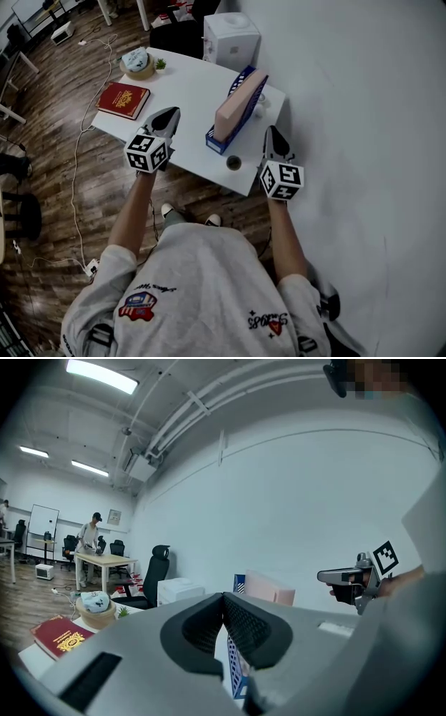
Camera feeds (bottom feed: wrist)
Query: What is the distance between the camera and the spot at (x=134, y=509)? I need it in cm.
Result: About 376.4 cm.
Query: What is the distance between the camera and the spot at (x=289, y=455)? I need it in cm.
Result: About 62.8 cm.
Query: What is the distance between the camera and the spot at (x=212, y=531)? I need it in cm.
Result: About 95.9 cm.
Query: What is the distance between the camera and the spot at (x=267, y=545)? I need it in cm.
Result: About 66.4 cm.
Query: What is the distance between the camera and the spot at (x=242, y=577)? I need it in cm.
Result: About 40.5 cm.
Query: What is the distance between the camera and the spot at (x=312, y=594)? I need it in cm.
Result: About 46.3 cm.
